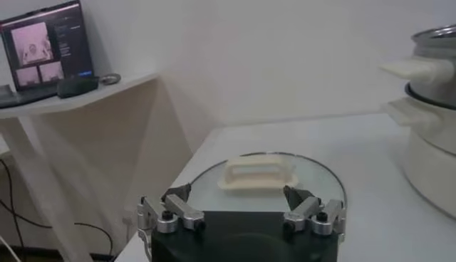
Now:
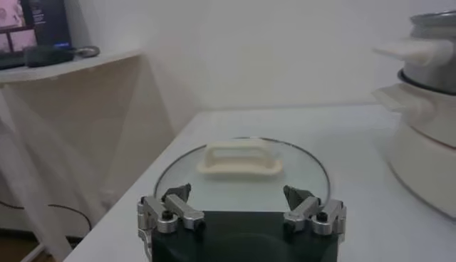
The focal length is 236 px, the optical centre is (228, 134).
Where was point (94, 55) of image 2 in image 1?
[115, 82]
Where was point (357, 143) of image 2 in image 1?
[371, 153]
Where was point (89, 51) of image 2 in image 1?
[111, 79]
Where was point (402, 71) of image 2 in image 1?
[408, 85]
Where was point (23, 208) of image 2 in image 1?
[51, 227]
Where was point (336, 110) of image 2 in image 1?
[348, 120]
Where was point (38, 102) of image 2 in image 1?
[62, 127]
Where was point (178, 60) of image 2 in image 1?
[192, 81]
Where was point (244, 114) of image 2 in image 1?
[257, 128]
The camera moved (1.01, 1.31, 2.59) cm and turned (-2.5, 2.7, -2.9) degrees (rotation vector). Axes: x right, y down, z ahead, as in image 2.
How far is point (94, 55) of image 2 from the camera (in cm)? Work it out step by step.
In image 1: (115, 82)
Lens distortion: small
With the camera's turn undone = (115, 82) rotated by (2.5, -2.7, 2.9) degrees = (103, 64)
Parallax in x = 103 - 94 = 9 px, too small to triangulate
Depth by eye: about 56.8 cm
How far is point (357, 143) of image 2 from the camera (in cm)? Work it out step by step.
In image 1: (371, 153)
Lens distortion: small
With the camera's turn undone = (371, 153) rotated by (2.5, -2.7, 2.9) degrees = (355, 149)
Parallax in y = 149 - 143 = 6 px, too small to triangulate
Depth by eye: about 45.0 cm
